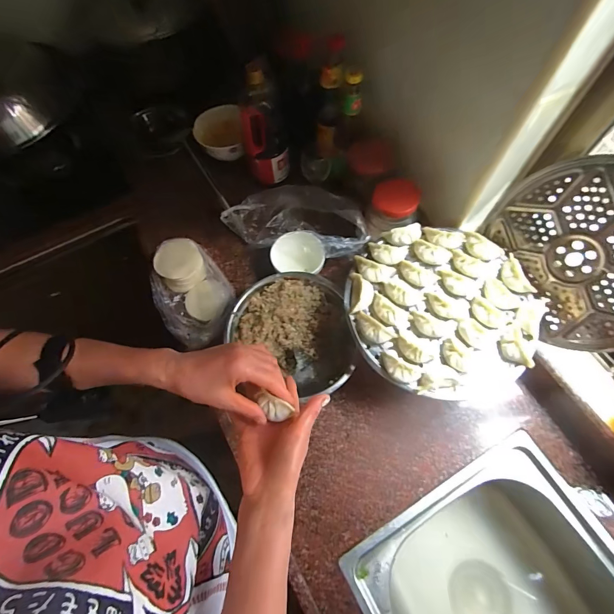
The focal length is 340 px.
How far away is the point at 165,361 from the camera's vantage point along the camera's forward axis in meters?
0.398

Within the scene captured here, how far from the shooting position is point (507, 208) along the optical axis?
597mm

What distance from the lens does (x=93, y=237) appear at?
870 mm

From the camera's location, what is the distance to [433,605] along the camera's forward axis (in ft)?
2.200

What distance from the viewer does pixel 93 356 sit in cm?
39.6

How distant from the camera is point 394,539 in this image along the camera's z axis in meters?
0.550

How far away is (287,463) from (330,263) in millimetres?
467

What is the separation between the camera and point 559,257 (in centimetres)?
55.5

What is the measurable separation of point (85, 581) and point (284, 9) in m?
1.119

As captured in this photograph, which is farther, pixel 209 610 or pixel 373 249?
pixel 373 249

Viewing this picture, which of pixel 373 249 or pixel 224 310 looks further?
pixel 224 310

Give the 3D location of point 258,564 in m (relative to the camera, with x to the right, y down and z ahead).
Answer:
(-0.048, 0.254, 0.335)

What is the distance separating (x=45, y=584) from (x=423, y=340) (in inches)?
20.16

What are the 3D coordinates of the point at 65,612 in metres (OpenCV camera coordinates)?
(-0.131, 0.165, 0.184)

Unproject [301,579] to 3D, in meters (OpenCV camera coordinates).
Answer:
(-0.008, 0.417, 0.521)

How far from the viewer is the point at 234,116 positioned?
862 mm

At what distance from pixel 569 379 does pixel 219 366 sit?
1.886 feet

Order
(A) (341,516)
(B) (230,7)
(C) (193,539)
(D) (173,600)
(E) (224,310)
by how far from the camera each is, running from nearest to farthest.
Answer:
(D) (173,600) → (C) (193,539) → (A) (341,516) → (E) (224,310) → (B) (230,7)

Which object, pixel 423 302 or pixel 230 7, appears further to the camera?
pixel 230 7

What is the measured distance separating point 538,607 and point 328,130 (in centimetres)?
101.8

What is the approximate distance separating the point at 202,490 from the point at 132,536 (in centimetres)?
14.8

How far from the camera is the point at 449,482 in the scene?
571 millimetres

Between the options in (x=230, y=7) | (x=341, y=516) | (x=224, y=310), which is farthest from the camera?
(x=230, y=7)
